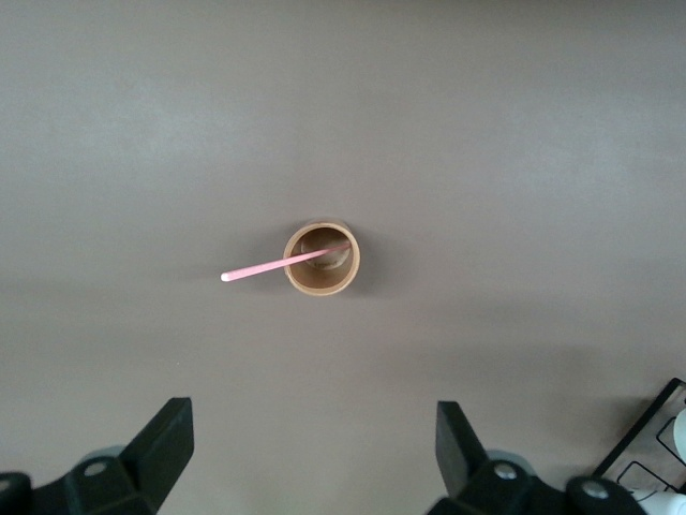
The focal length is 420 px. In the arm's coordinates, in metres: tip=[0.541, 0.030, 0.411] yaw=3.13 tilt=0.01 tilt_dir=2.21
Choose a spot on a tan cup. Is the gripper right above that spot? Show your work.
Tan cup: at (317, 279)
Where the gripper would land: (333, 268)
Gap right in the picture ≈ -0.019 m
Gap up in the picture ≈ -0.007 m
Picture right, in the arm's axes = (cos(yaw), sin(yaw)) = (cos(3.13), sin(3.13)) = (-1.000, 0.012)
Picture up, in the arm's axes = (-sin(yaw), cos(yaw)) = (-0.012, -1.000)
Move = gap right × picture right + gap up × picture up = -0.019 × (-1.000, 0.012) + (-0.007) × (-0.012, -1.000) = (0.019, 0.007) m
New position = tip + move = (0.541, 0.030) + (0.019, 0.007) = (0.560, 0.037) m
Length of the move = √(0.019² + 0.007²) = 0.02025 m
Lined up (within 0.02 m)? 0.02025 ≥ 0.02, so no
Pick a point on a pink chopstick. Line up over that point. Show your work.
Pink chopstick: at (243, 273)
Where the gripper would land: (333, 268)
Gap right in the picture ≈ -0.079 m
Gap up in the picture ≈ 0.021 m
Picture right, in the arm's axes = (cos(yaw), sin(yaw)) = (cos(3.13), sin(3.13)) = (-1.000, 0.012)
Picture up, in the arm's axes = (-sin(yaw), cos(yaw)) = (-0.012, -1.000)
Move = gap right × picture right + gap up × picture up = -0.079 × (-1.000, 0.012) + 0.021 × (-0.012, -1.000) = (0.079, -0.022) m
New position = tip + move = (0.541, 0.030) + (0.079, -0.022) = (0.620, 0.008) m
Length of the move = √(0.079² + (-0.022)²) = 0.082 m
Lined up before moving (within 0.02 m)? 0.082 ≥ 0.02, so no
